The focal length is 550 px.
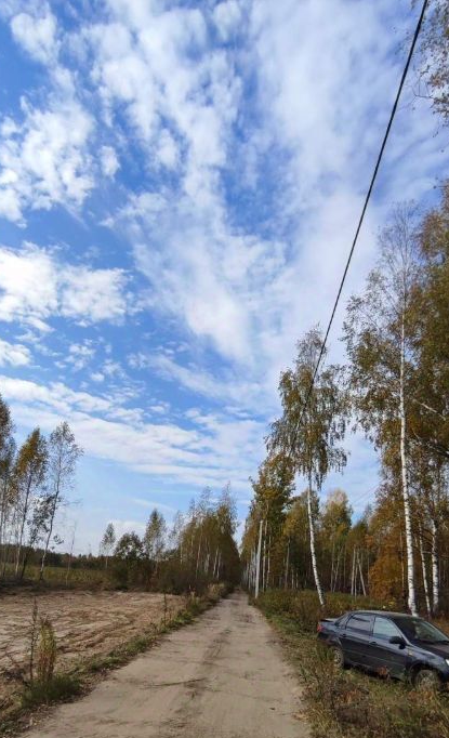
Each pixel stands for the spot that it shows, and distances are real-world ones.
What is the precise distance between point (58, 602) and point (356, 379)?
20.3 m

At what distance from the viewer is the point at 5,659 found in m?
11.0

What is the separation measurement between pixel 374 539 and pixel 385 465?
13.7 meters

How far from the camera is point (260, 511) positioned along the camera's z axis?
40.0 metres

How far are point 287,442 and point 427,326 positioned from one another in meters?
13.9

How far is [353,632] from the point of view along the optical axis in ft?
39.5

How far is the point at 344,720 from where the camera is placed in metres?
6.48

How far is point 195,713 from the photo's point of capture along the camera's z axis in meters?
7.12

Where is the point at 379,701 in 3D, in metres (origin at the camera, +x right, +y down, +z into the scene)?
(1.77, 3.81, 6.29)

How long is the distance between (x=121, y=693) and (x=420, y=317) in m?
11.3

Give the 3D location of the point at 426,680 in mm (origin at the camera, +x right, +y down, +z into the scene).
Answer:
(3393, 5218, 9203)

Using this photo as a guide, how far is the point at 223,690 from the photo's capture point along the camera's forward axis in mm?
8709

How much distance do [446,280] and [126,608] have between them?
21.0 metres

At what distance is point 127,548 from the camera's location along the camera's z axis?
43921 millimetres

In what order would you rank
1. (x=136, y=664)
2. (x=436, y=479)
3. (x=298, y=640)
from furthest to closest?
(x=436, y=479)
(x=298, y=640)
(x=136, y=664)

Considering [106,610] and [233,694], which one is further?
[106,610]

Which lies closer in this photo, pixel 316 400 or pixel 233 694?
pixel 233 694

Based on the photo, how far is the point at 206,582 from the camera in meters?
41.2

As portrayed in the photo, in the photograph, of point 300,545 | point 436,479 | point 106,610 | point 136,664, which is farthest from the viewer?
point 300,545

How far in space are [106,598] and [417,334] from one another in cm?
2606

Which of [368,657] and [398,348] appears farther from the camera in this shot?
[398,348]

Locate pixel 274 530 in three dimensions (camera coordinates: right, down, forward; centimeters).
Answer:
(392, 1274, 4306)

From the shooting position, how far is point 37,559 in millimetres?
61429
